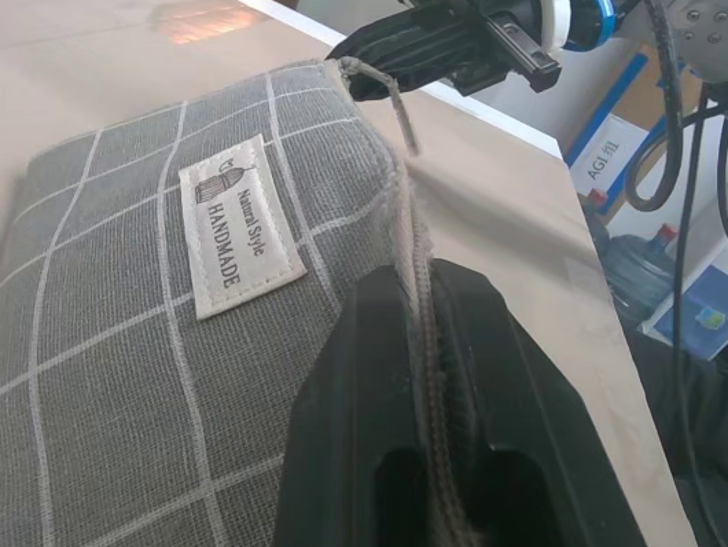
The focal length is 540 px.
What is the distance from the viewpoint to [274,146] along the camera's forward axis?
6.06 inches

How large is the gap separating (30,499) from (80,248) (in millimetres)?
72

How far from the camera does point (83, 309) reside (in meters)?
0.137

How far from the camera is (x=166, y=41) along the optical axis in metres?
0.407

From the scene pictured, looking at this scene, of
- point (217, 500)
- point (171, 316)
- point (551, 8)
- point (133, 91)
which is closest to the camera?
point (217, 500)

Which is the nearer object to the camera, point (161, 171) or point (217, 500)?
point (217, 500)

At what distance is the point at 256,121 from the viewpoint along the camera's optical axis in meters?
0.169

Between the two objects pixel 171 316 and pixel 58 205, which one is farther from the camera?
pixel 58 205

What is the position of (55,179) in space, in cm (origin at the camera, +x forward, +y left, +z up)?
(19.8, 11.6, 3.6)

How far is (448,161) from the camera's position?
43.7 centimetres

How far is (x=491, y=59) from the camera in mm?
251

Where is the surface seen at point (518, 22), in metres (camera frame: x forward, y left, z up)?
(0.239, -0.071, 0.115)

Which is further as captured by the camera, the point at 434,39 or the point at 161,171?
the point at 434,39

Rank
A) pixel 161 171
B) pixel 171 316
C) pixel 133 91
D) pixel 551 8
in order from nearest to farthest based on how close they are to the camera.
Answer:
pixel 171 316, pixel 161 171, pixel 551 8, pixel 133 91

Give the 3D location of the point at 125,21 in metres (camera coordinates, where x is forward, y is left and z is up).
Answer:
(0.408, 0.186, 0.198)

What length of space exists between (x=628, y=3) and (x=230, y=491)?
0.899 ft

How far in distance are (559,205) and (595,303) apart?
15.2 cm

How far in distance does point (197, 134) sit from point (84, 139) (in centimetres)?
6.6

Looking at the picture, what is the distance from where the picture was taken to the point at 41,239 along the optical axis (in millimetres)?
168

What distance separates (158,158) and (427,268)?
0.420 ft

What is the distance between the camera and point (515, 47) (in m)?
0.231

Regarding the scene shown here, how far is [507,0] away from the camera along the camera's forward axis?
235 mm

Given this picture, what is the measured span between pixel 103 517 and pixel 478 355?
0.270 feet
